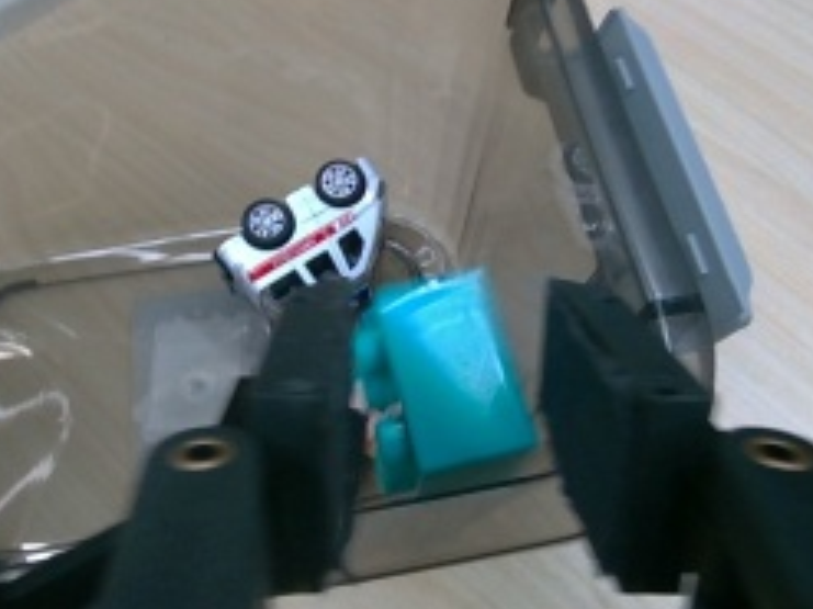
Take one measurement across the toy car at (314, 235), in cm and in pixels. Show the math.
Actual span ~ 5.5 cm
Opposite edges: (214, 251), (380, 226)
Span in pixels = sqrt((380 - 214)**2 + (251 - 226)**2) = 168 px
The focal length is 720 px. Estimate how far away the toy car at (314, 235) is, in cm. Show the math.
Depth = focal length * actual span / span in pixels = 720 * 5.5 / 168 = 23.6 cm
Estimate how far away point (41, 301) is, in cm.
27.3
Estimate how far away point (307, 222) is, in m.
0.23
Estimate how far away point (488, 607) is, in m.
0.22
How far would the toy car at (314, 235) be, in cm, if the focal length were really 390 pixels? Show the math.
Depth = focal length * actual span / span in pixels = 390 * 5.5 / 168 = 12.8 cm
